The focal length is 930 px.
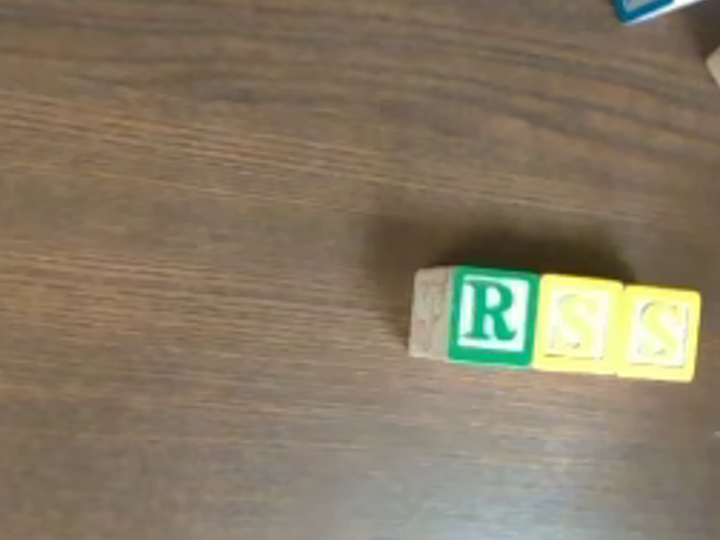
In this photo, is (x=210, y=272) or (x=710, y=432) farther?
(x=710, y=432)

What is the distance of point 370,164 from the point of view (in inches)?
12.45

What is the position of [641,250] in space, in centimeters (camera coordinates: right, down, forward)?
(10.2, -0.7, 35.0)

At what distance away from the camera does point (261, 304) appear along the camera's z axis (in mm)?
303

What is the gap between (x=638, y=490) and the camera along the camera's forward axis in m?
0.348

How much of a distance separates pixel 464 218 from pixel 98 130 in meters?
0.127

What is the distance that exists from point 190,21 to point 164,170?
0.048m

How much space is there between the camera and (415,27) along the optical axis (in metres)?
0.323

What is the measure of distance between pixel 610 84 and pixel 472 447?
140 millimetres

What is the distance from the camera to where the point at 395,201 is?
1.046 feet

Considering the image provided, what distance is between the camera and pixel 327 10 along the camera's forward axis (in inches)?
12.31

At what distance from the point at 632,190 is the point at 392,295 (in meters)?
0.101

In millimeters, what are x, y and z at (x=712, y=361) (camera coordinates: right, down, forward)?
(133, 35, 360)

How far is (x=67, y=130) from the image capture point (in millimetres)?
284

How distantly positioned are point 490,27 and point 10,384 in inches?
7.92

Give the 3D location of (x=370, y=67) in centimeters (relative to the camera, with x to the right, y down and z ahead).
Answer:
(0.3, -6.8, 31.7)

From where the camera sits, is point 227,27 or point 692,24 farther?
point 692,24

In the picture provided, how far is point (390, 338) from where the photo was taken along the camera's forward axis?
0.317 m

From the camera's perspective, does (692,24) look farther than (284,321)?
Yes

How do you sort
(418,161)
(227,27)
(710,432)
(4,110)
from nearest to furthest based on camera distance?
1. (4,110)
2. (227,27)
3. (418,161)
4. (710,432)

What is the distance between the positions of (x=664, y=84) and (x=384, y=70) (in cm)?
11.0

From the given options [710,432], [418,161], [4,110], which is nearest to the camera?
[4,110]

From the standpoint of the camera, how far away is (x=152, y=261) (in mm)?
292
